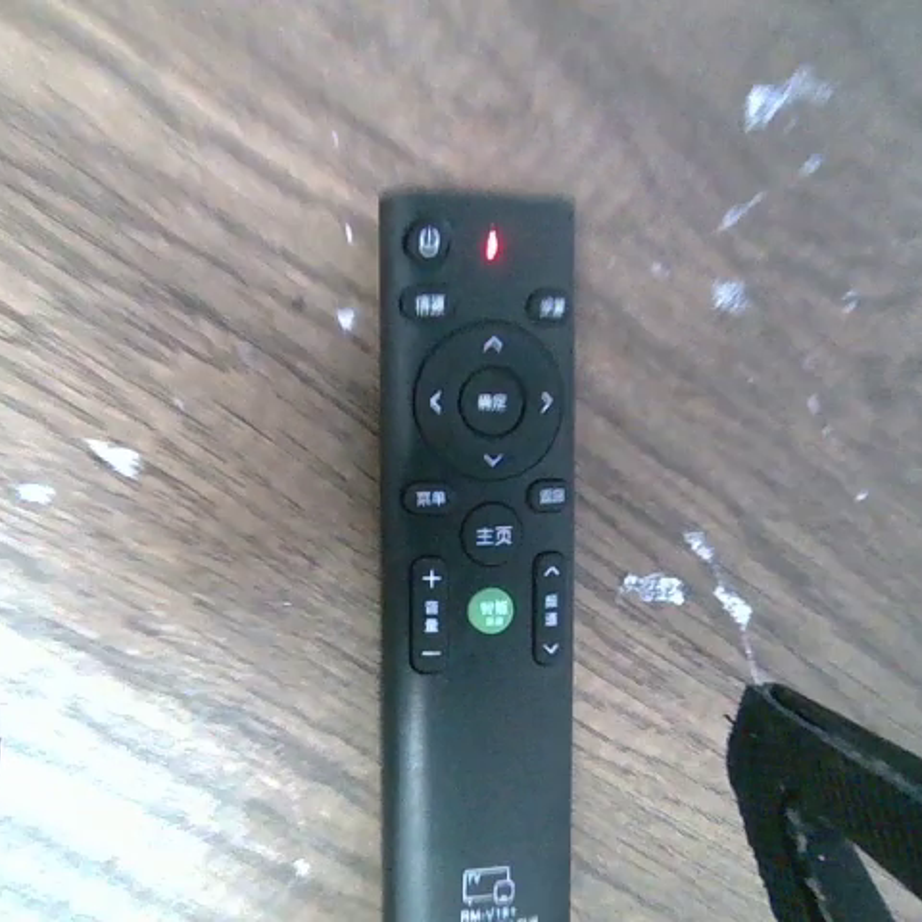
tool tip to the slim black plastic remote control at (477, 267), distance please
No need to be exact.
I estimate 9 centimetres.

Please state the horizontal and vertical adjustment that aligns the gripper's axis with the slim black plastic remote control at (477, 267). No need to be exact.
Move 2 centimetres right and 4 centimetres up.

